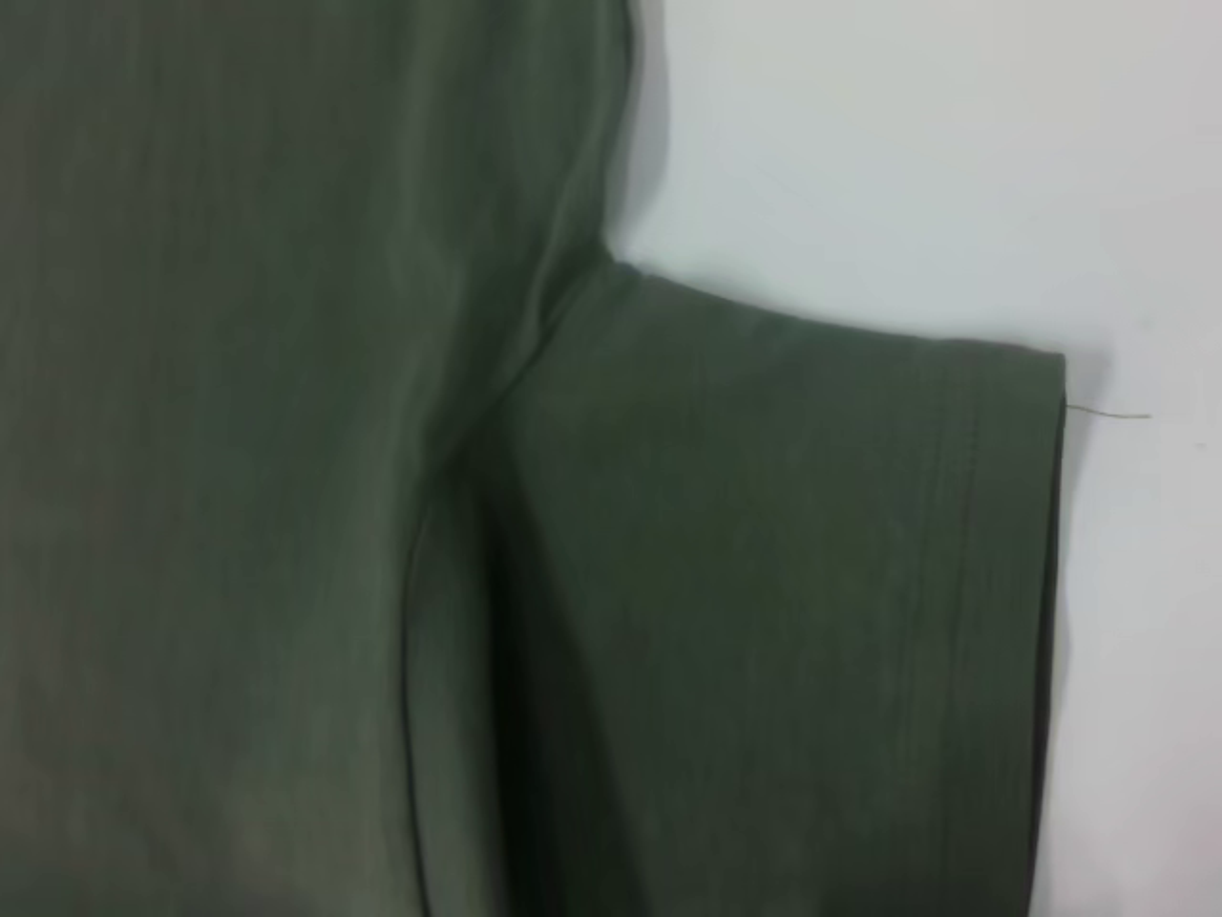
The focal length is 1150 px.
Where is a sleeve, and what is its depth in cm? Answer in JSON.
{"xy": [774, 526], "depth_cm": 21.3}
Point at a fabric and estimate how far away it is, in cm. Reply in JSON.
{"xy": [464, 568], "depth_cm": 21.9}
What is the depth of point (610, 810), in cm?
21.0
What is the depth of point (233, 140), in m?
0.282
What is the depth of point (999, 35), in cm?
22.3
